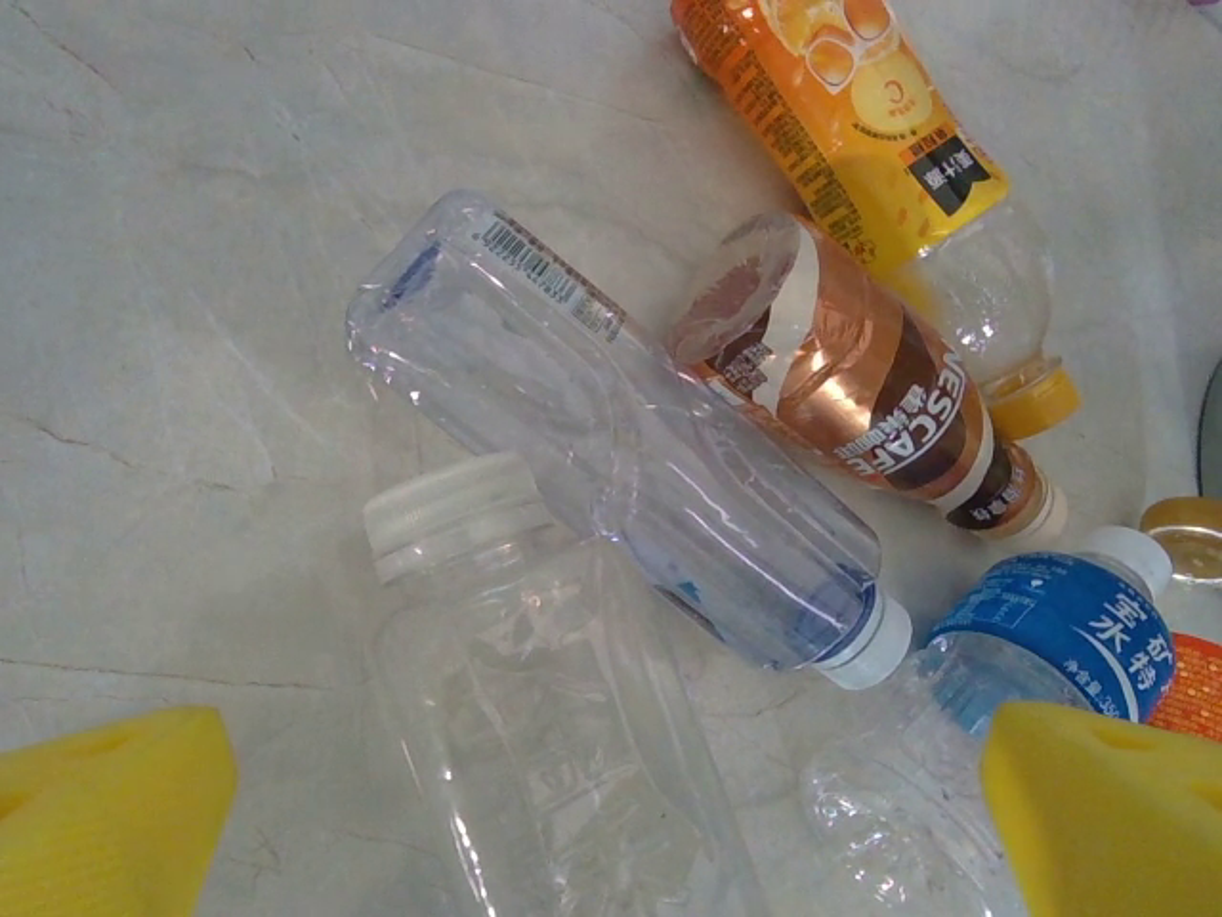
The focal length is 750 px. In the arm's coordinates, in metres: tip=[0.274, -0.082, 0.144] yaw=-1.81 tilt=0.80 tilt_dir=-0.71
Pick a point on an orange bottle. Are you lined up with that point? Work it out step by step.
Orange bottle: pixel (850, 125)
Where the gripper would land if lowered vertically: (407, 692)
Offset right in the picture ≈ 0.122 m
Offset up in the picture ≈ 0.176 m
Picture right, in the arm's axes = (cos(yaw), sin(yaw)) = (cos(-1.81), sin(-1.81)) = (-0.237, -0.972)
Picture up, in the arm's axes = (-sin(yaw), cos(yaw)) = (0.972, -0.237)
Move = offset right × picture right + offset up × picture up = 0.122 × (-0.237, -0.972) + 0.176 × (0.972, -0.237) = (0.142, -0.160) m
Goal = tip + move = (0.274, -0.082) + (0.142, -0.160) = (0.416, -0.242) m
Length of the move = √(0.142² + (-0.160)²) = 0.214 m
Lined up (within 0.02 m)? 0.214 ≥ 0.02, so no
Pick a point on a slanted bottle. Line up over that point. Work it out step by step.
Slanted bottle: pixel (611, 488)
Where the gripper would land if lowered vertically: (407, 692)
Offset right in the picture ≈ 0.040 m
Offset up in the picture ≈ 0.051 m
Picture right, in the arm's axes = (cos(yaw), sin(yaw)) = (cos(-1.81), sin(-1.81)) = (-0.237, -0.972)
Picture up, in the arm's axes = (-sin(yaw), cos(yaw)) = (0.972, -0.237)
Move = offset right × picture right + offset up × picture up = 0.040 × (-0.237, -0.972) + 0.051 × (0.972, -0.237) = (0.040, -0.051) m
Goal = tip + move = (0.274, -0.082) + (0.040, -0.051) = (0.314, -0.133) m
Length of the move = √(0.040² + (-0.051)²) = 0.065 m
Lined up to begin with (within 0.02 m)? 0.065 ≥ 0.02, so no
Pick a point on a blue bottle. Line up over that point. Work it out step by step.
Blue bottle: pixel (1047, 627)
Where the gripper would land if lowered vertically: (407, 692)
Offset right in the picture ≈ 0.178 m
Offset up in the picture ≈ 0.016 m
Picture right, in the arm's axes = (cos(yaw), sin(yaw)) = (cos(-1.81), sin(-1.81)) = (-0.237, -0.972)
Picture up, in the arm's axes = (-sin(yaw), cos(yaw)) = (0.972, -0.237)
Move = offset right × picture right + offset up × picture up = 0.178 × (-0.237, -0.972) + 0.016 × (0.972, -0.237) = (-0.027, -0.177) m
Goal = tip + move = (0.274, -0.082) + (-0.027, -0.177) = (0.247, -0.259) m
Length of the move = √((-0.027)² + (-0.177)²) = 0.179 m
Lined up to begin with (within 0.02 m)? 0.179 ≥ 0.02, so no
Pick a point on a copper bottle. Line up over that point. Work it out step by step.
Copper bottle: pixel (860, 392)
Where the gripper would land if lowered vertically: (407, 692)
Offset right in the picture ≈ 0.114 m
Offset up in the picture ≈ 0.082 m
Picture right, in the arm's axes = (cos(yaw), sin(yaw)) = (cos(-1.81), sin(-1.81)) = (-0.237, -0.972)
Picture up, in the arm's axes = (-sin(yaw), cos(yaw)) = (0.972, -0.237)
Move = offset right × picture right + offset up × picture up = 0.114 × (-0.237, -0.972) + 0.082 × (0.972, -0.237) = (0.053, -0.130) m
Goal = tip + move = (0.274, -0.082) + (0.053, -0.130) = (0.327, -0.212) m
Length of the move = √(0.053² + (-0.130)²) = 0.140 m
Lined up to begin with (within 0.02 m)? 0.140 ≥ 0.02, so no
